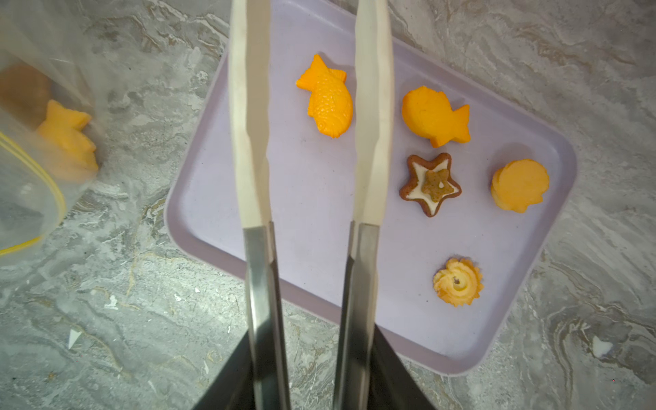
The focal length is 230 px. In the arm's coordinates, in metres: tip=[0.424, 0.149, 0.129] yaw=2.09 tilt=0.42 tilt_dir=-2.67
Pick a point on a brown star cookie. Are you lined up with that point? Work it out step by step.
Brown star cookie: pixel (431, 185)
Spot straight below the gripper: (327, 334)
Error right in the image ≈ 0.092 m
Error up in the image ≈ 0.060 m
Image right, in the arm's axes = (cos(yaw), sin(yaw)) = (cos(2.09), sin(2.09)) = (-0.496, 0.868)
Image up, in the arm's axes = (-sin(yaw), cos(yaw)) = (-0.868, -0.496)
Move = error right × image right + error up × image up = 0.092 × (-0.496, 0.868) + 0.060 × (-0.868, -0.496) = (-0.098, 0.050) m
Goal = tip + move = (0.424, 0.149) + (-0.098, 0.050) = (0.326, 0.199) m
Length of the move = √((-0.098)² + 0.050²) = 0.110 m
Lined up (within 0.02 m)? 0.110 ≥ 0.02, so no
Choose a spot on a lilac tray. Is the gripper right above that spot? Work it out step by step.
Lilac tray: pixel (442, 336)
Spot straight below the gripper: (327, 334)
Error right in the image ≈ 0.120 m
Error up in the image ≈ -0.073 m
Image right, in the arm's axes = (cos(yaw), sin(yaw)) = (cos(2.09), sin(2.09)) = (-0.496, 0.868)
Image up, in the arm's axes = (-sin(yaw), cos(yaw)) = (-0.868, -0.496)
Move = error right × image right + error up × image up = 0.120 × (-0.496, 0.868) + (-0.073) × (-0.868, -0.496) = (0.004, 0.140) m
Goal = tip + move = (0.424, 0.149) + (0.004, 0.140) = (0.428, 0.289) m
Length of the move = √(0.004² + 0.140²) = 0.140 m
Lined up (within 0.02 m)? 0.140 ≥ 0.02, so no
